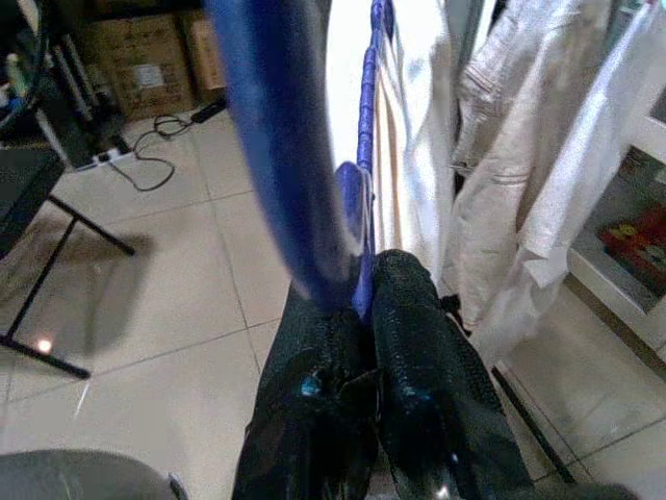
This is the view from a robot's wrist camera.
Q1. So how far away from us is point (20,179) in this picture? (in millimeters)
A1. Around 880 mm.

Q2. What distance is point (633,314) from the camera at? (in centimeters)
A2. That's 93.0 cm.

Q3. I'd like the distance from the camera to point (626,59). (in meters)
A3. 0.336 m, roughly.

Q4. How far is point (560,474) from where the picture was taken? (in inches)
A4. It's 31.7 in away.

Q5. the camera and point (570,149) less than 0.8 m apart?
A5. yes

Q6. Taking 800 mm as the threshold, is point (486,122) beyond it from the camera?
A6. no

